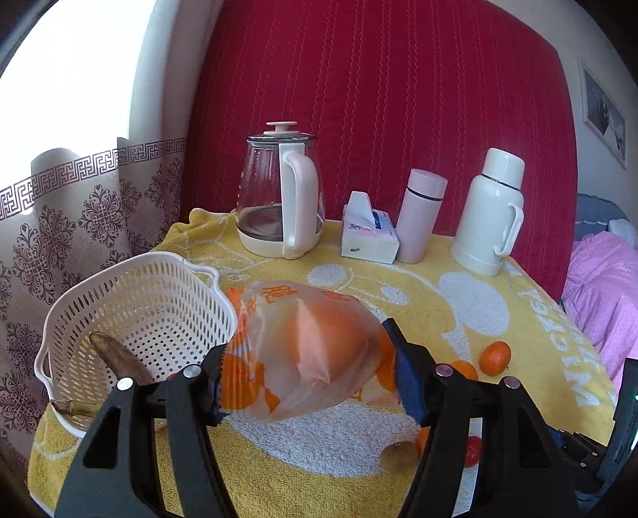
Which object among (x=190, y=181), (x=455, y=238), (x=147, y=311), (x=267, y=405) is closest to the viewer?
(x=267, y=405)

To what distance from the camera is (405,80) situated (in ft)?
2.09

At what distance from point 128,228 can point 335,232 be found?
594 mm

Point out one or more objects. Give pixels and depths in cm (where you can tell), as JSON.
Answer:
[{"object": "glass kettle", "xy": [279, 199]}, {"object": "red headboard", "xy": [379, 100], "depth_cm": 66.8}, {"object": "white basket", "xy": [132, 303], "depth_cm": 20.4}, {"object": "white thermos", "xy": [489, 211], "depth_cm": 36.7}, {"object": "tabletop", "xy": [459, 303], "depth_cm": 31.4}, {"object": "pink flask", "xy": [421, 215], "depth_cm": 37.1}]

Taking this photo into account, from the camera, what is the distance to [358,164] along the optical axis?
0.73 m

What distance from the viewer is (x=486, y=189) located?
14.32 inches

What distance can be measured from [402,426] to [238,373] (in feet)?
0.56

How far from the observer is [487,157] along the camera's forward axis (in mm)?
362

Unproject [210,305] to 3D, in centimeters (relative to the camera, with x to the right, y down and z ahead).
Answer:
(-9.0, 3.8, 19.3)

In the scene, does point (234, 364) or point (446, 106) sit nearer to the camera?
point (234, 364)

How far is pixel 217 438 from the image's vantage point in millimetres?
142

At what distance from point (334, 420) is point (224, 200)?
799mm

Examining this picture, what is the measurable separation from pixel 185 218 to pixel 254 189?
2.084 feet

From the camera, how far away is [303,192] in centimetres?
28.8

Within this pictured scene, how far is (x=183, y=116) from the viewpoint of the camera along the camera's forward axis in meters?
0.67

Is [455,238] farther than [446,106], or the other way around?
[446,106]

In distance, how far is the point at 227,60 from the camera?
64.0cm

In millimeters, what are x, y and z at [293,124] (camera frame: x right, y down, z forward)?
(-36, -214, 340)
